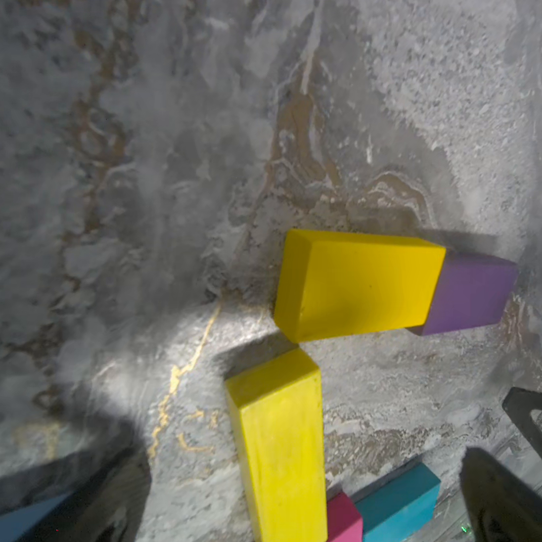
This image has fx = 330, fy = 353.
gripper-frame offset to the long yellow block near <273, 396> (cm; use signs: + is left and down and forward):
[1.0, -1.2, 1.4]
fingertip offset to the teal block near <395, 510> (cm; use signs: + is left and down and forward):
[-4.8, 9.1, 4.2]
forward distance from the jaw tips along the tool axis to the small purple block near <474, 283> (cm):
6.3
